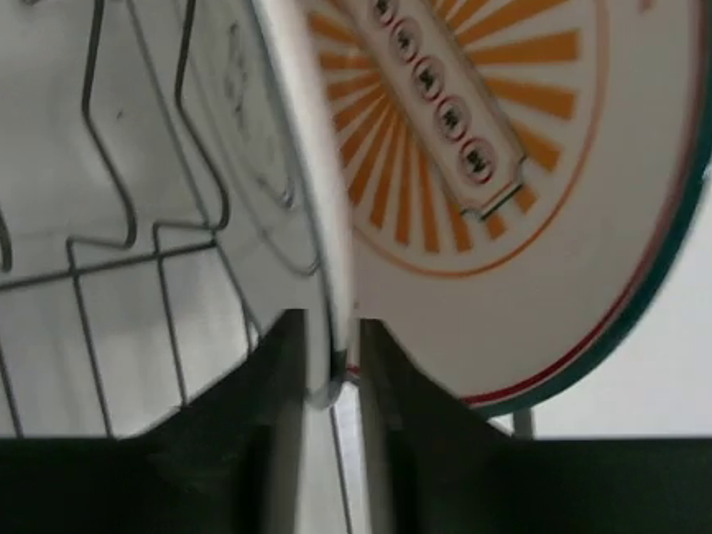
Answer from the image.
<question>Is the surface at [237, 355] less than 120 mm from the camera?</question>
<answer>no</answer>
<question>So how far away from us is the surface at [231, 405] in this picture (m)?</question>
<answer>0.092 m</answer>
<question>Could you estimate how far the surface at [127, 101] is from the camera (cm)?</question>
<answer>25.3 cm</answer>
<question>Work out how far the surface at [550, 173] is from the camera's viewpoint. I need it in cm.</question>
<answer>15.4 cm</answer>
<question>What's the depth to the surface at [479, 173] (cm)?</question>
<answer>17.2 cm</answer>
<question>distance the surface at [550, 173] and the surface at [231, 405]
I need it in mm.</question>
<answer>99 mm</answer>
